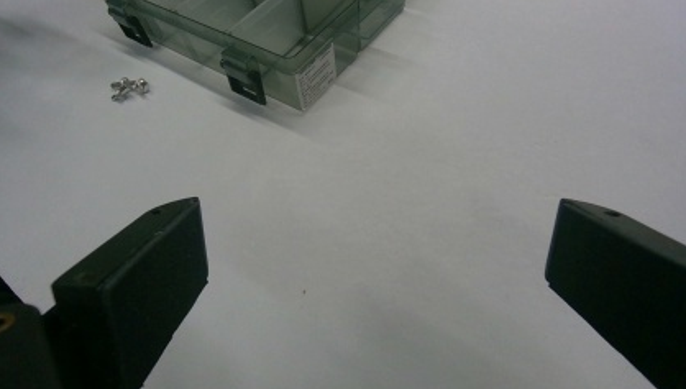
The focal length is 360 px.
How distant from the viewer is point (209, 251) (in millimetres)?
180

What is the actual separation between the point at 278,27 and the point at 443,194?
0.151 m

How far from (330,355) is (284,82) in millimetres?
143

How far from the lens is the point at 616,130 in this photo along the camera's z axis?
0.652 ft

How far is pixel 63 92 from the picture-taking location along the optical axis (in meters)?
0.252

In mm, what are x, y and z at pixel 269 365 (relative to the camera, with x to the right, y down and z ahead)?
(-31, 73, 151)

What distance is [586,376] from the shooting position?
0.140 m

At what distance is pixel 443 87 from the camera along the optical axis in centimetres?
22.5

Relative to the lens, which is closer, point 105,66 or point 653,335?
point 653,335

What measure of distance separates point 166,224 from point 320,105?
163 mm

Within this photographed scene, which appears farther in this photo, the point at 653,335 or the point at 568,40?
the point at 568,40

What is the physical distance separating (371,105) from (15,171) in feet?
0.735

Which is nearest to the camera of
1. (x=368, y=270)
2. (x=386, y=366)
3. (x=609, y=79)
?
(x=386, y=366)

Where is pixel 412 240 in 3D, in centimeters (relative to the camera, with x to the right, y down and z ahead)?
(3.4, 2.2, 17.5)

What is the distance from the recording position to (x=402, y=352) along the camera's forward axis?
150 millimetres

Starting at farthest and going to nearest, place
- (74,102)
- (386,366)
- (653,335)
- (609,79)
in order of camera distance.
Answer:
(74,102) > (609,79) > (386,366) > (653,335)

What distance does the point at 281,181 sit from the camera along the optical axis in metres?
0.198

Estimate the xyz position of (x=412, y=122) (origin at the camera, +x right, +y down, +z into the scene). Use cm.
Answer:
(4.2, -4.3, 21.3)

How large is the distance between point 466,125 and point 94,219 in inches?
8.56

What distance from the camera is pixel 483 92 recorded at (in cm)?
22.1

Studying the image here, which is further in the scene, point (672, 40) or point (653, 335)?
point (672, 40)

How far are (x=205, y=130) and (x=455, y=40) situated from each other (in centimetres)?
17.8

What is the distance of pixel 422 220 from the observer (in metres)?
0.180
